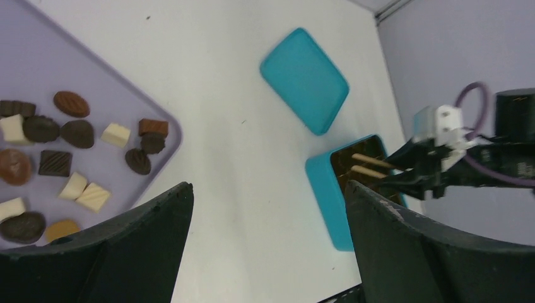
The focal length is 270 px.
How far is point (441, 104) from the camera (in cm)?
74.8
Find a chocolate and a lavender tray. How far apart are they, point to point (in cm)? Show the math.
Chocolate: pixel (77, 132), depth ≈ 29.2 cm
Lavender tray: pixel (49, 64), depth ≈ 31.1 cm
Gap in the image plane ≈ 9.2 cm
Depth gap = 31.1 − 29.2 = 1.9 cm
Distance = √(gap in the image plane² + depth gap²) = √(9.2² + 1.9²) = 9.4 cm
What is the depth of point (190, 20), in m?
0.439
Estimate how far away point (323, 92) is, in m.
0.588
